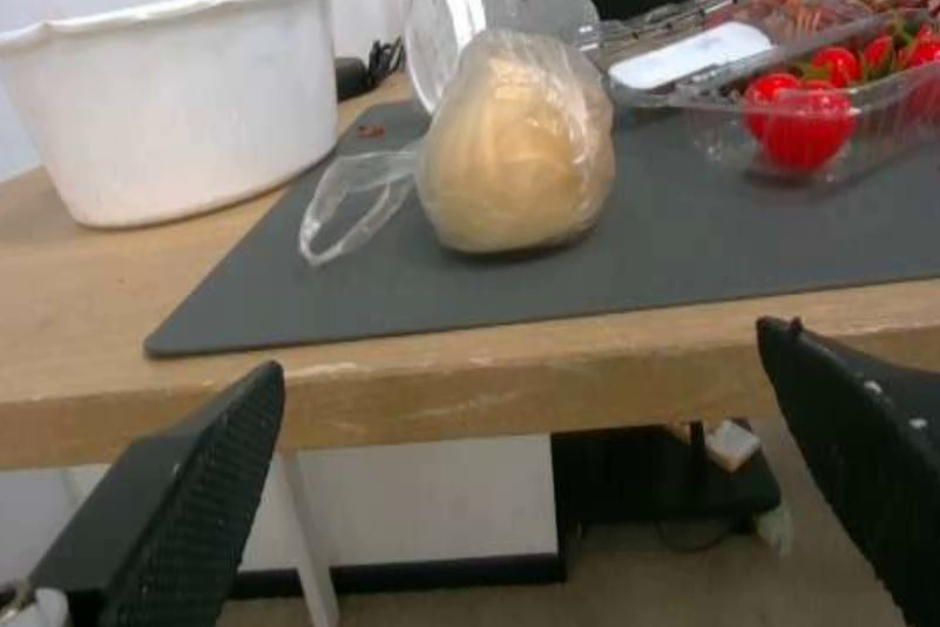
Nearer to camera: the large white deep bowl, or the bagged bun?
the bagged bun

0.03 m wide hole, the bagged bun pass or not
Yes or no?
no

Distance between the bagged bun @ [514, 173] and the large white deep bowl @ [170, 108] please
0.220 m

